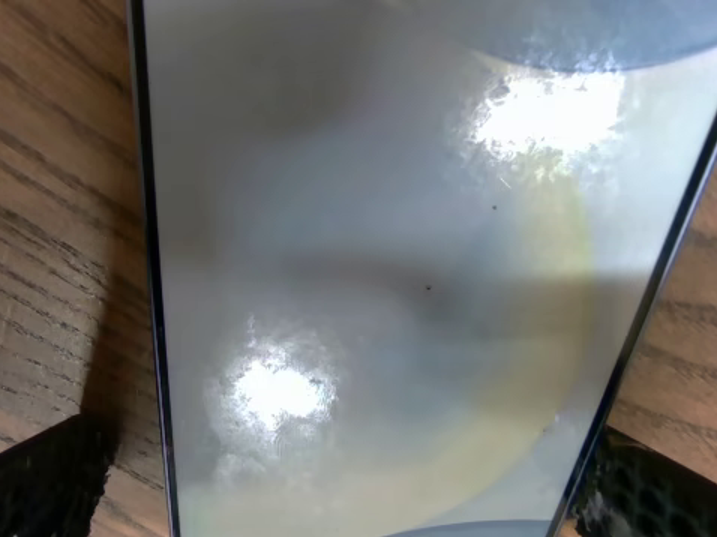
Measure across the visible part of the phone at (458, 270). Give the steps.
True size: about 8.6 cm
Endpoints: (150, 270), (666, 270)
Apparent size = 666 - 150 = 516 px
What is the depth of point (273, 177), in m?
0.075
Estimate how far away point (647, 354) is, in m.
0.087
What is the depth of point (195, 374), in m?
0.090
